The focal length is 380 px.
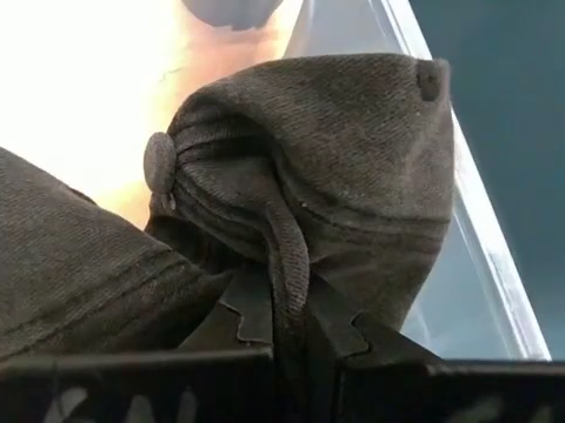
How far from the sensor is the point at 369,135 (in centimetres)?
10.0

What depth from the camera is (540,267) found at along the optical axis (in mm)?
286

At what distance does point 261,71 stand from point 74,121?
18.8cm

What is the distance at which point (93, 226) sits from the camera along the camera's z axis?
0.104 m

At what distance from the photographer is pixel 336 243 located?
3.95 inches

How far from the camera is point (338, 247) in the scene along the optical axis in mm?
101

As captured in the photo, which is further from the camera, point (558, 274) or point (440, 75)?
point (558, 274)

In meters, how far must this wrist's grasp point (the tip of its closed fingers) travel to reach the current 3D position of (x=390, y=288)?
0.030

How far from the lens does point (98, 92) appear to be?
0.247 meters

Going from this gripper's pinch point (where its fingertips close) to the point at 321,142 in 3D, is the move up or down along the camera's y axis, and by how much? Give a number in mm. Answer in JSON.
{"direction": "up", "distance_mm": 37}

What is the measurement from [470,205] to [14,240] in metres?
0.145

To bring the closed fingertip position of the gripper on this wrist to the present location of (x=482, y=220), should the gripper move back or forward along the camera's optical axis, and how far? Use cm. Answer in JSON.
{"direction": "forward", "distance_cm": 2.9}

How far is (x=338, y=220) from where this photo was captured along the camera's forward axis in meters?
0.098

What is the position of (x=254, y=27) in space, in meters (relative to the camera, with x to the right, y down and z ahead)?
(-0.022, -0.142, 0.294)

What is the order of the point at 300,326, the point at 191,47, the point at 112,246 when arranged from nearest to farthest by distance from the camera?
the point at 300,326 < the point at 112,246 < the point at 191,47

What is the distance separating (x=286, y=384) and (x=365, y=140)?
6.2 cm

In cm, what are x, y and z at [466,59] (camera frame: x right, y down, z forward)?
(13.3, -11.1, 28.7)

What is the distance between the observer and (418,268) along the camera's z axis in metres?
0.116

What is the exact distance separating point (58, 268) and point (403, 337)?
8.7 centimetres

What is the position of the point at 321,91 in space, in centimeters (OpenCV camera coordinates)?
(1.0, -3.2, 10.1)

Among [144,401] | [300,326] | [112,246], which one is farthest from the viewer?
[112,246]

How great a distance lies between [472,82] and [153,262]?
279mm

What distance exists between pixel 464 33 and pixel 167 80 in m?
0.215

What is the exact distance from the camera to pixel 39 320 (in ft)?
0.314

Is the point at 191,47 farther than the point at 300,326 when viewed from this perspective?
Yes

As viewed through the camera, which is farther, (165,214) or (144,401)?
(165,214)

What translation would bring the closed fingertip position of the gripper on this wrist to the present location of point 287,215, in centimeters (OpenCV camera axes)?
(-0.1, -1.9, -1.6)
